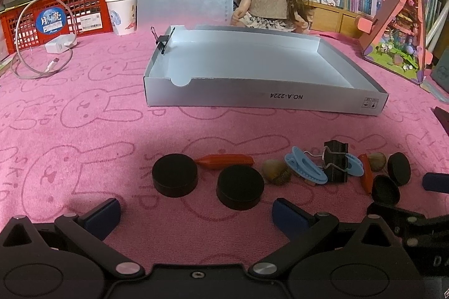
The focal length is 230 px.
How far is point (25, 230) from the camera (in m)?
0.07
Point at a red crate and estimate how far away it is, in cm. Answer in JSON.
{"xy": [85, 0], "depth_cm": 46.4}
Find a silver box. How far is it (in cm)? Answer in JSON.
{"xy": [208, 66], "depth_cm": 31.8}
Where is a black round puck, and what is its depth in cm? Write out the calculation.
Location: (241, 186)
Edges: (217, 183), (262, 192)
Apparent size = √((262 − 217)² + (192 − 183)²) = 46 px
Physical size ≈ 3.2 cm
Depth = focal length × physical size / apparent size = 230 × 3.2 / 46 = 16.0 cm
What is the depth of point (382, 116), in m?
0.25
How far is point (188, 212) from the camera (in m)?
0.15
